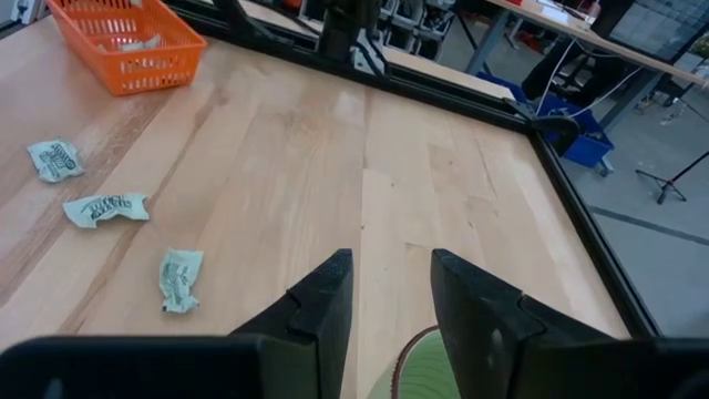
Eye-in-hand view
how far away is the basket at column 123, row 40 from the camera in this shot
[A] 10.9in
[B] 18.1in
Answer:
B
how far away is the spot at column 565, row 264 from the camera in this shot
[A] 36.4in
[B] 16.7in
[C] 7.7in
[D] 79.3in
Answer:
B
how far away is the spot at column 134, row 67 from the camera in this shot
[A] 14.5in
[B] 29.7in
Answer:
A
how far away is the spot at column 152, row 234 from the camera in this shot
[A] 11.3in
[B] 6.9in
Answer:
A
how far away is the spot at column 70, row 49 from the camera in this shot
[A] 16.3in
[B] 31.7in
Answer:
A
